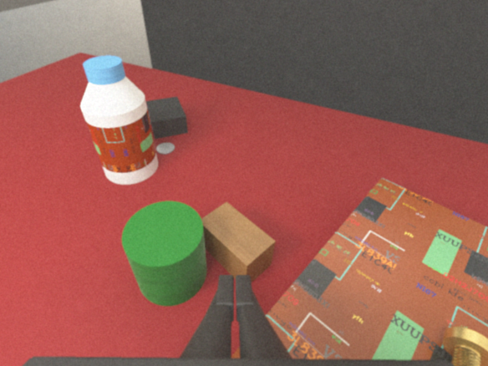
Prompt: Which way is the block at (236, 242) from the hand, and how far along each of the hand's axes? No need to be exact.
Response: To get to the block at (236, 242): 2 mm right, 0 mm up and 61 mm forward.

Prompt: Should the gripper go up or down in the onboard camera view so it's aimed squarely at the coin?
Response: It's up.

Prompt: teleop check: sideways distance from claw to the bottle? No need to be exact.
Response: 98 mm left.

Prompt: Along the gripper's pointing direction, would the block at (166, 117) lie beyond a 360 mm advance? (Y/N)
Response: N

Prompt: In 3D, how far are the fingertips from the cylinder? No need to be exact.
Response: The gap is 51 mm.

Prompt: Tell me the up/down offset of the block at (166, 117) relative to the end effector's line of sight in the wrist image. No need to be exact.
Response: Roughly 105 mm up.

